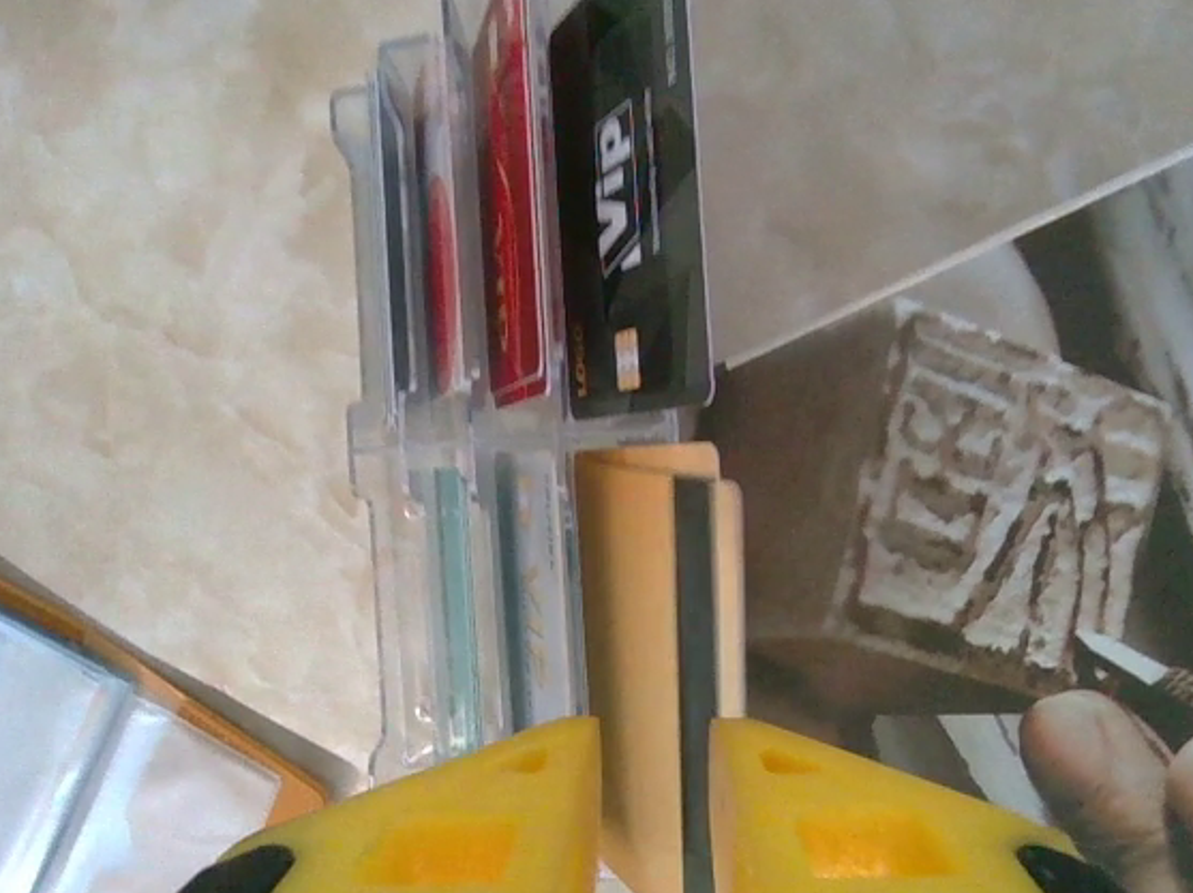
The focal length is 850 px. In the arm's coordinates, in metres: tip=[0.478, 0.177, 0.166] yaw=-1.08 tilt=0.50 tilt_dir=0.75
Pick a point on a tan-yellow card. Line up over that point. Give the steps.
Tan-yellow card: pixel (652, 604)
Spot straight below the gripper: (693, 662)
Error right in the image ≈ -0.008 m
Error up in the image ≈ 0.008 m
Image right, in the arm's axes = (cos(yaw), sin(yaw)) = (cos(-1.08), sin(-1.08)) = (0.471, -0.882)
Image up, in the arm's axes = (-sin(yaw), cos(yaw)) = (0.882, 0.471)
Move = error right × image right + error up × image up = -0.008 × (0.471, -0.882) + 0.008 × (0.882, 0.471) = (0.003, 0.011) m
Goal = tip + move = (0.478, 0.177) + (0.003, 0.011) = (0.481, 0.188) m
Length of the move = √(0.003² + 0.011²) = 0.011 m
Lined up before moving (within 0.02 m)? 0.011 < 0.02, so yes
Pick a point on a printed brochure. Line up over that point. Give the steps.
Printed brochure: pixel (1037, 500)
Spot straight below the gripper: (693, 662)
Error right in the image ≈ 0.077 m
Error up in the image ≈ 0.025 m
Image right, in the arm's axes = (cos(yaw), sin(yaw)) = (cos(-1.08), sin(-1.08)) = (0.471, -0.882)
Image up, in the arm's axes = (-sin(yaw), cos(yaw)) = (0.882, 0.471)
Move = error right × image right + error up × image up = 0.077 × (0.471, -0.882) + 0.025 × (0.882, 0.471) = (0.058, -0.056) m
Goal = tip + move = (0.478, 0.177) + (0.058, -0.056) = (0.536, 0.121) m
Length of the move = √(0.058² + (-0.056)²) = 0.081 m
Lined up before moving (within 0.02 m)? 0.081 ≥ 0.02, so no
